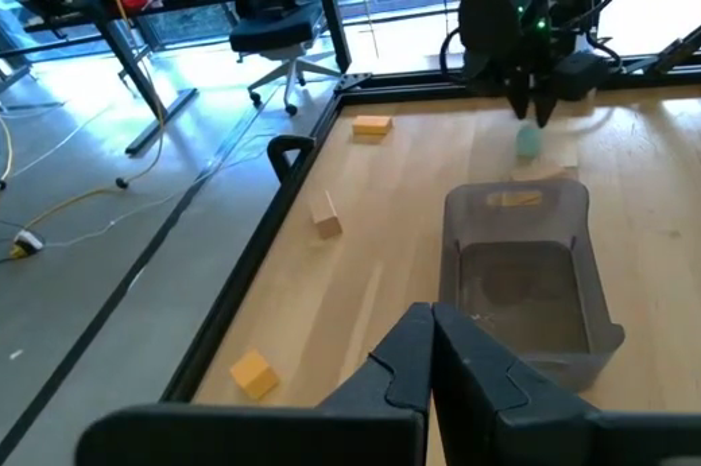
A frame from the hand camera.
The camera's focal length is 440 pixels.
- Dragging the mouse pointer from the small teal block at <529, 139> to the orange block at <254, 375> in this image, which way would it move, left or right?
= left
- If x increases rightward in the image, is the image x of the orange block at <254, 375> minus the image x of the small teal block at <529, 139> negative or positive?
= negative
- If pixels are streamed from the bottom row upward, does the small teal block at <529, 139> arrive before the orange block at <254, 375>?
= no
